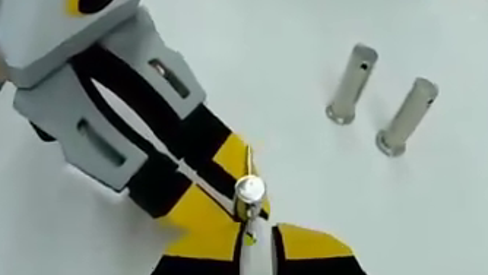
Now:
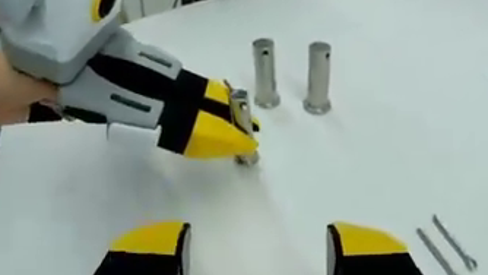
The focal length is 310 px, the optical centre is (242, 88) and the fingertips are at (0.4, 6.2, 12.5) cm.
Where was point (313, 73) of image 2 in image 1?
[405, 109]
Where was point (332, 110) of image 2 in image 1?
[402, 156]
